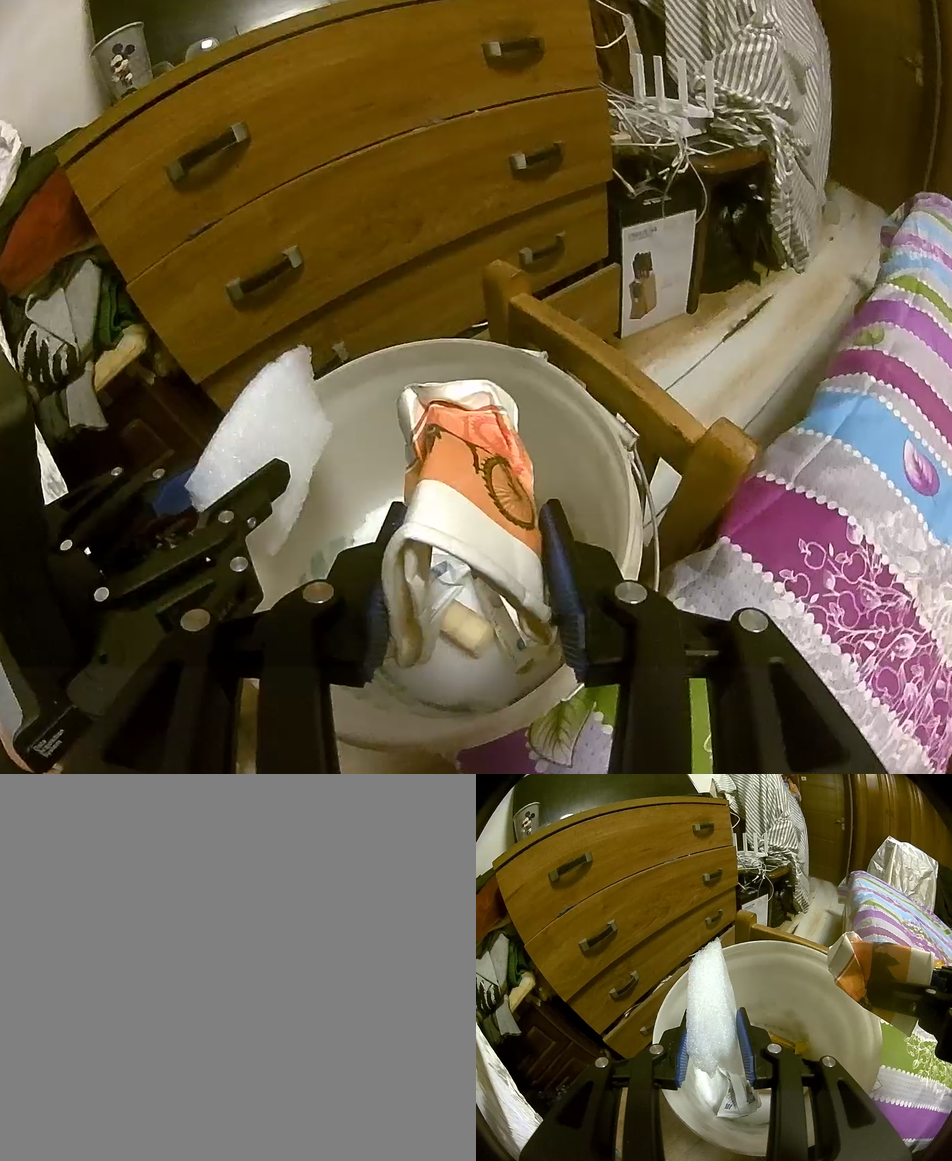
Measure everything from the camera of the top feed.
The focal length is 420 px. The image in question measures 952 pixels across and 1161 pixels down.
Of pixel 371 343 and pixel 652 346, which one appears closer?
pixel 371 343

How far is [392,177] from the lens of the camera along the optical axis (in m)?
0.502

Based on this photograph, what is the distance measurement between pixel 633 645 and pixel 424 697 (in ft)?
1.045

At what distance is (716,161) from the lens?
73.3cm

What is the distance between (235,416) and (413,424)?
11.2 centimetres

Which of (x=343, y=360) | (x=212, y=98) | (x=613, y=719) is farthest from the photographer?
(x=343, y=360)

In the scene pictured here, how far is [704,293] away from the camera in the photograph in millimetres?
1030

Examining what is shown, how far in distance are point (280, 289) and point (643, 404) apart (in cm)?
46.8

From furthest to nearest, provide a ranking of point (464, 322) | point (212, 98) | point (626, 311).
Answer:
point (626, 311), point (464, 322), point (212, 98)

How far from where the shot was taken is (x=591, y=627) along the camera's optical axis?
0.220 feet

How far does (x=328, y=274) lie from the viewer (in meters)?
0.533

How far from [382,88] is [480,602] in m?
0.579

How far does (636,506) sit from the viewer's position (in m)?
0.181

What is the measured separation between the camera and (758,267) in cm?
106.2

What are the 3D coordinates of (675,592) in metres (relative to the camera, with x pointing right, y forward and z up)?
(0.106, 0.184, -0.107)

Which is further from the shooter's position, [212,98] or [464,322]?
[464,322]

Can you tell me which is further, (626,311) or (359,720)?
(626,311)

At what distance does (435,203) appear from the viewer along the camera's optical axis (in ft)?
1.829

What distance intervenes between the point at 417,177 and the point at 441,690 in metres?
0.588

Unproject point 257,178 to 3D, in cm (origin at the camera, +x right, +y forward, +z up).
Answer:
(-25.9, 41.0, 25.1)

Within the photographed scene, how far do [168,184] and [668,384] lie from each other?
0.973m

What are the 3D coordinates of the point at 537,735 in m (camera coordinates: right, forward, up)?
(0.030, 0.152, -0.170)

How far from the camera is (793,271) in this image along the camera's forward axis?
3.471ft
